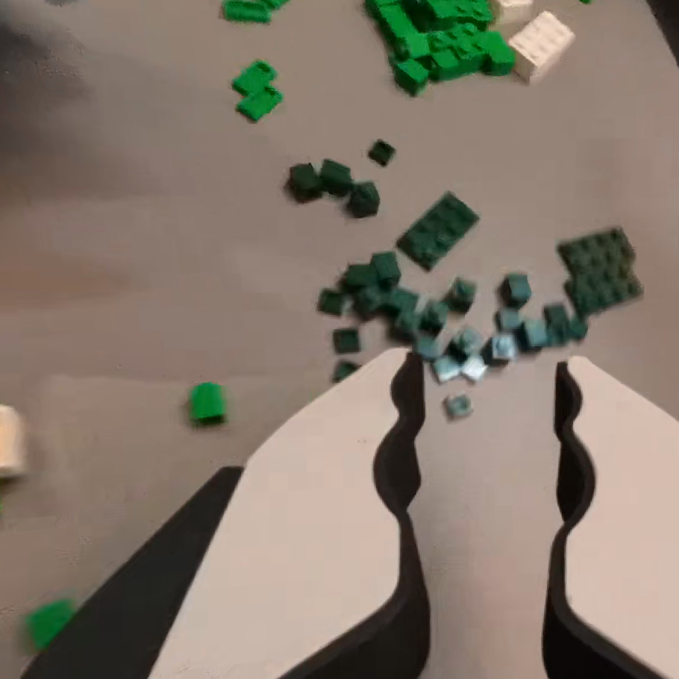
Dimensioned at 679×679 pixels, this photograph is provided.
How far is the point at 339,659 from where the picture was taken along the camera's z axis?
6.4 cm

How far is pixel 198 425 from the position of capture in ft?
0.635

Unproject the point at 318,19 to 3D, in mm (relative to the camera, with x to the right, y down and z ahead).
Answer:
(-4, -127, 269)

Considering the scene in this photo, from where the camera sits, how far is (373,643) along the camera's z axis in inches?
2.59

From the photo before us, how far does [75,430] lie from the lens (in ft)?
0.626

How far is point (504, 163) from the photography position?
0.818 ft

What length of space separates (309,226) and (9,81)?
103mm

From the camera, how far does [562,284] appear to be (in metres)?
0.228

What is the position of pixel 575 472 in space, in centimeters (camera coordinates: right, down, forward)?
(3.8, 2.1, 8.9)

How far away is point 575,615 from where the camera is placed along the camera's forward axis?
0.207 feet

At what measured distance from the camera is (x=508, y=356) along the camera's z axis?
20.3cm

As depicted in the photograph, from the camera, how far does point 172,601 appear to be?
0.249 ft

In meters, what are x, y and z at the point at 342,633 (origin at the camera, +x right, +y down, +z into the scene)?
(0.001, 0.033, 0.067)
